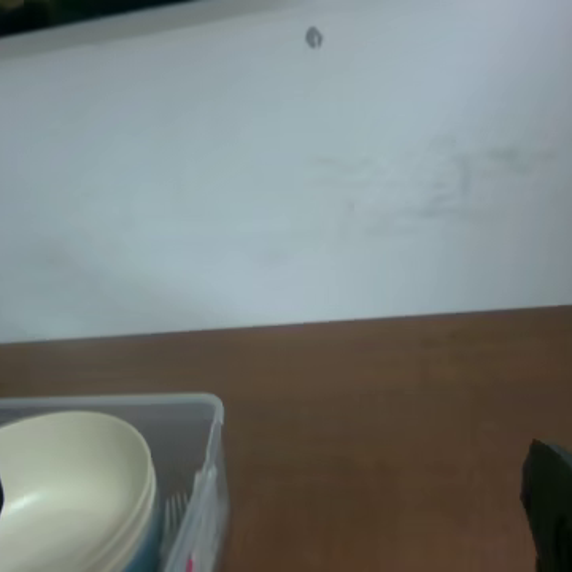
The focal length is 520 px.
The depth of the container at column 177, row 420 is 379 millimeters.
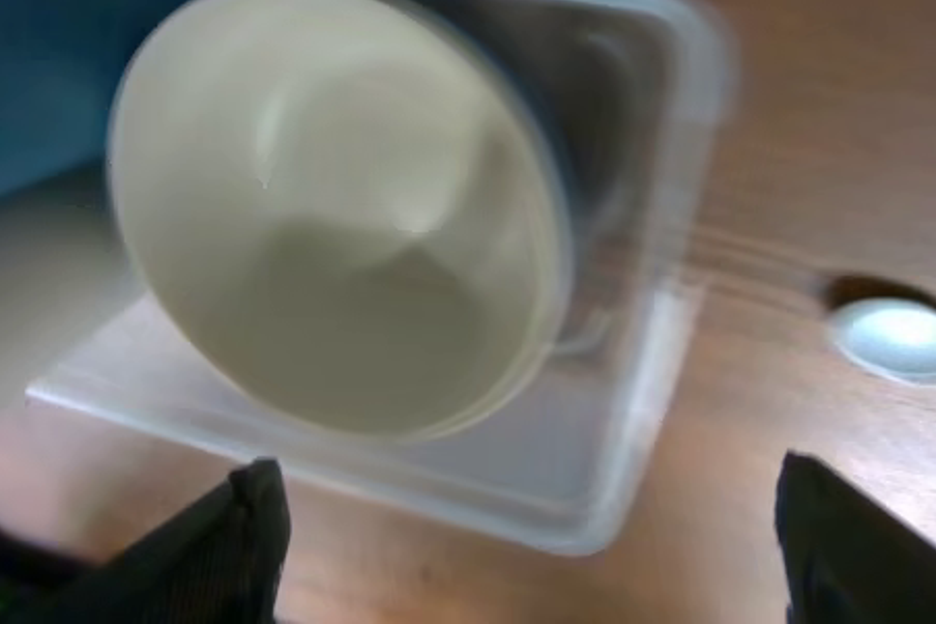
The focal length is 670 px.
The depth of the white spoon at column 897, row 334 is 275 millimeters.
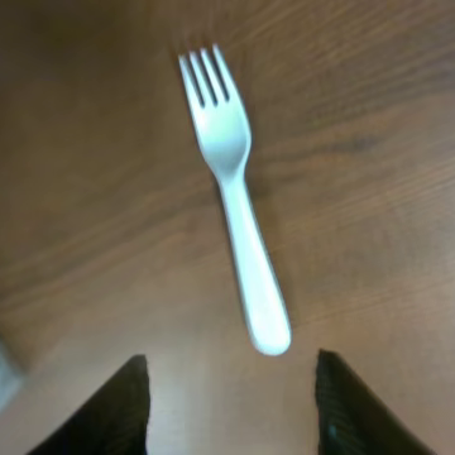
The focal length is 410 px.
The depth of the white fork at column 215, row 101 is 198 millimeters.
